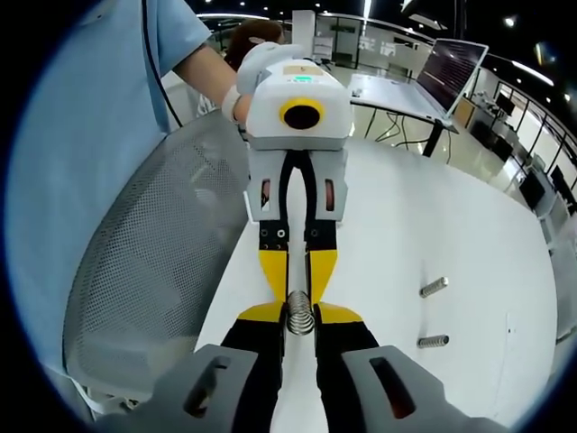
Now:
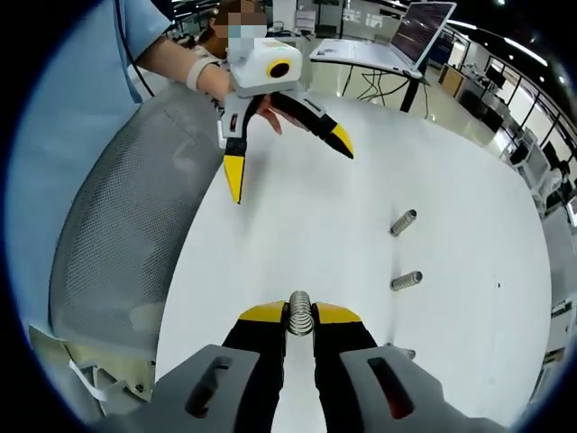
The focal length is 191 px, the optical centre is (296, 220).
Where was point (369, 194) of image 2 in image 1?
[401, 254]
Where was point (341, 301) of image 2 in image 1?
hidden
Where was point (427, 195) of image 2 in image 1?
[452, 251]
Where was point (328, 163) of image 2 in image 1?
[363, 220]
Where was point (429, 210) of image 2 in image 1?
[455, 268]
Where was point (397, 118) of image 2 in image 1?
[423, 166]
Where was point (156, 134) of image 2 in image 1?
[183, 173]
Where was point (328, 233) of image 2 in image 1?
[364, 296]
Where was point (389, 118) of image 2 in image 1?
[416, 167]
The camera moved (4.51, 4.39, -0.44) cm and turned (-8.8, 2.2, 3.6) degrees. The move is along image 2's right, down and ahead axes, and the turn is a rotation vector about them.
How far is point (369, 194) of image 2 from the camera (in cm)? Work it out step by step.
Match in image 1: (401, 254)
Lens distortion: too large to triangulate
Depth ≈ 28.6 cm
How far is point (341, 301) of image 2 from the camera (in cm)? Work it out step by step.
Match in image 1: hidden, so can't triangulate
Depth ≈ 21.2 cm
